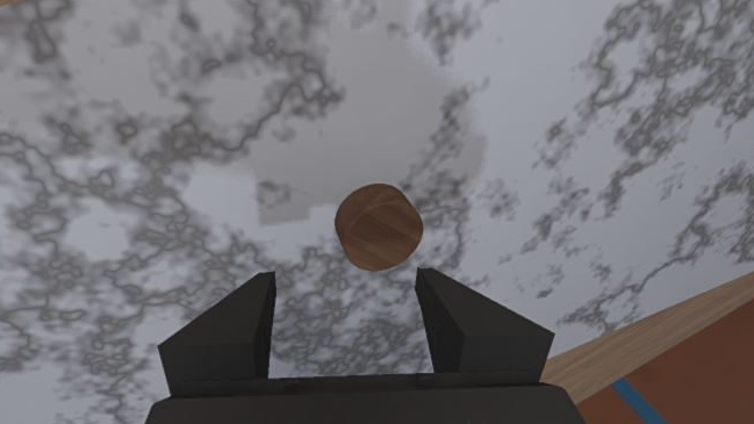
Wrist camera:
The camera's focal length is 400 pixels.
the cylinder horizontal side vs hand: right
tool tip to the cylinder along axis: 4.9 cm
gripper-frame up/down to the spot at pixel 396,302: 8.7 cm down
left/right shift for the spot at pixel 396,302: 4.0 cm to the right
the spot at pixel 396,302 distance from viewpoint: 26.0 cm
